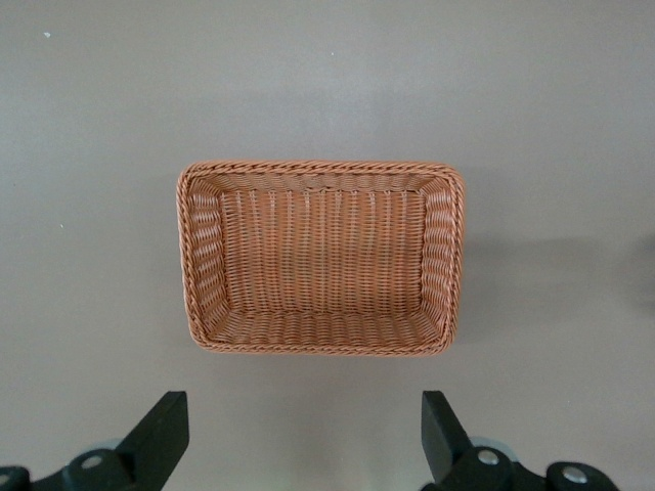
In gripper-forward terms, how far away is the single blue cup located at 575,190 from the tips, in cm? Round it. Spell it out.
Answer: not in the image
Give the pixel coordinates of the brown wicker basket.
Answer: 450,257
